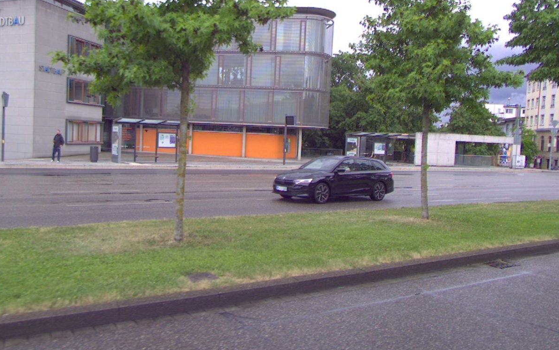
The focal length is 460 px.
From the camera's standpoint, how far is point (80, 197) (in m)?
12.7

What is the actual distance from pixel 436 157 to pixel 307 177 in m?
35.8

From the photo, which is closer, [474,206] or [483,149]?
[474,206]

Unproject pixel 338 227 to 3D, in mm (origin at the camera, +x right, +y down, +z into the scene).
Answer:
(1005, 881, 8382)

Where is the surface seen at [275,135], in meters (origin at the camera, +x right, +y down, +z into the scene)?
(-0.51, -3.73, 45.44)

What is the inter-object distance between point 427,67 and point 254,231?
205 inches

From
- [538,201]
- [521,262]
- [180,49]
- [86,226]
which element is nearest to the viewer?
[180,49]

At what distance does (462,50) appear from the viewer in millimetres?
10040

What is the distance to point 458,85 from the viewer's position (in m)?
9.77

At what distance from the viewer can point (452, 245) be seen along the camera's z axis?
723 cm

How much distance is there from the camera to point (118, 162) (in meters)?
25.6

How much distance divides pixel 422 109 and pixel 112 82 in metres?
6.68

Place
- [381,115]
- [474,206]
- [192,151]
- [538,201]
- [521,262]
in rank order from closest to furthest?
1. [521,262]
2. [474,206]
3. [538,201]
4. [192,151]
5. [381,115]

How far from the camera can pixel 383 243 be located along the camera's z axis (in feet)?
23.6

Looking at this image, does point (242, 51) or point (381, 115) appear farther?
point (381, 115)

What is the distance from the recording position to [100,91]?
21.3 feet

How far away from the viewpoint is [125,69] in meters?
5.73

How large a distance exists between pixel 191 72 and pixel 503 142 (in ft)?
175

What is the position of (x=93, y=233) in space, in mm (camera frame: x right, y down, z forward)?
(-2967, 896, 7051)

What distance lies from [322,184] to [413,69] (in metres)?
5.89

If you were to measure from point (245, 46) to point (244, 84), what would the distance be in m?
37.2

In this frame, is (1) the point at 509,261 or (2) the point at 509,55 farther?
(2) the point at 509,55

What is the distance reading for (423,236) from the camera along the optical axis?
7.80m
